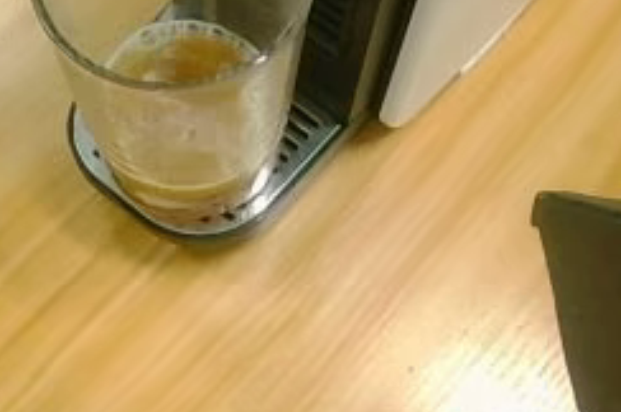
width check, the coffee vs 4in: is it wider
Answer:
no
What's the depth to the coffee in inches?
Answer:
7.8
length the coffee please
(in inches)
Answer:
2.5
